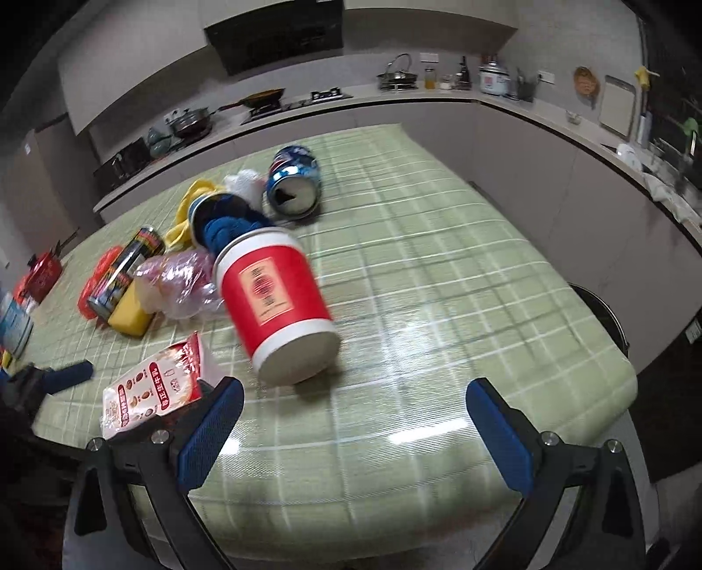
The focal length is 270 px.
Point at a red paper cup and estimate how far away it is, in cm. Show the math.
Location: (264, 279)
Edges: (234, 324), (317, 287)
Size in pixels = sqrt((317 - 234)**2 + (324 - 287)**2) = 91 px
Real size ~ 5.3 cm
Depth = focal length * real size / size in pixels = 270 * 5.3 / 91 = 15.7 cm
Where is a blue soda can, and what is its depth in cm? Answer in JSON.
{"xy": [293, 189], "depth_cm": 26.3}
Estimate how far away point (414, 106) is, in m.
1.381
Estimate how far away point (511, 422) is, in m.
0.073
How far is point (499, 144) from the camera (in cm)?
134.6
